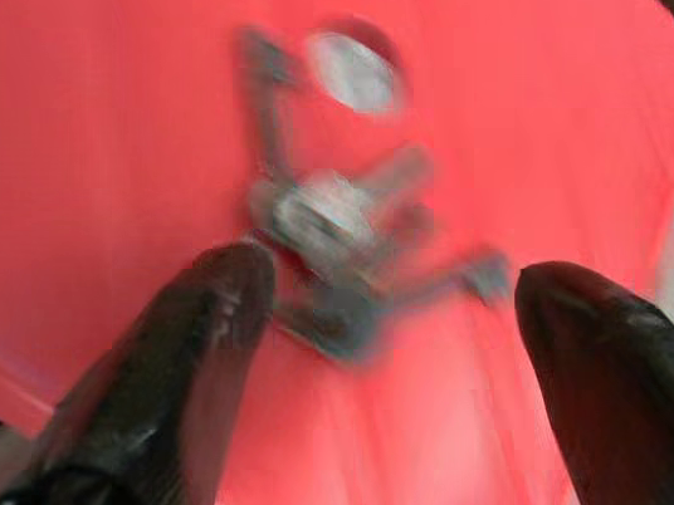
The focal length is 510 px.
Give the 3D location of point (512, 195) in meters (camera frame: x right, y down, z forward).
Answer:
(0.058, -0.019, 0.166)

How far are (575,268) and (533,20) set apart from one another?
5.33 inches

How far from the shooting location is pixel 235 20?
0.145 meters

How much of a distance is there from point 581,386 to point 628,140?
0.155 metres

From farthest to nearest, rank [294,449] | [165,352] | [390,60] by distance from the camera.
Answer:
[390,60]
[294,449]
[165,352]

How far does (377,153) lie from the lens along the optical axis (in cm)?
15.2

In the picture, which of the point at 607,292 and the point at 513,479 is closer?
the point at 607,292

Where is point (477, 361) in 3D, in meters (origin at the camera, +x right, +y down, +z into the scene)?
(0.042, 0.032, 0.150)

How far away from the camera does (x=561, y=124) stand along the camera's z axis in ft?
0.593

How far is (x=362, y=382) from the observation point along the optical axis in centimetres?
13.7

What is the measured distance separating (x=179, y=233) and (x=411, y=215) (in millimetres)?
66

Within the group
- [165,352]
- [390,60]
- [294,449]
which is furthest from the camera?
[390,60]

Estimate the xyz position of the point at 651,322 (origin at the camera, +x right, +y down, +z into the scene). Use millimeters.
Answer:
(43, 10, 68)

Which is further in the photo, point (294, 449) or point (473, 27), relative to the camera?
point (473, 27)

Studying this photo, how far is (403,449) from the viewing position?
0.454 feet

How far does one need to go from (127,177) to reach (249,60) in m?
0.048

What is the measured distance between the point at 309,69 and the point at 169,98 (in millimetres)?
42

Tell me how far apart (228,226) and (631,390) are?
9.9 centimetres

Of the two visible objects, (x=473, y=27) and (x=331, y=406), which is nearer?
(x=331, y=406)

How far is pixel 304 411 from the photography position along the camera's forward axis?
0.429 feet

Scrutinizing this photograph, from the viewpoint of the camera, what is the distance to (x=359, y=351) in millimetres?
136

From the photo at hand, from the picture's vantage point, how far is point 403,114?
0.518ft

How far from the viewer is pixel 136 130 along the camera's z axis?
131 mm
